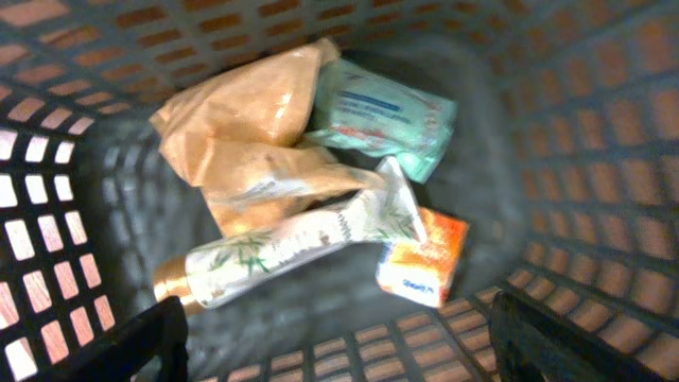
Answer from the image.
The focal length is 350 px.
1. How far sideways must you move the gripper to be aligned with the teal packet at pixel column 378, row 117?
a) right: 3.0 centimeters b) left: 3.0 centimeters
a)
2. Estimate how much forward motion is left before the fingertips come level with the teal packet at pixel column 378, row 117.
a) 8.1 centimeters b) 32.2 centimeters c) 20.3 centimeters d) 12.9 centimeters
c)
3. How much approach distance remains between the fingertips and the orange packet at pixel column 416, row 266?
a) 30.4 centimeters b) 15.9 centimeters
b)
4. How far across, left or right, is the orange packet at pixel column 416, row 266 from the jaws?
a) left: 6.3 centimeters b) right: 6.3 centimeters
b)
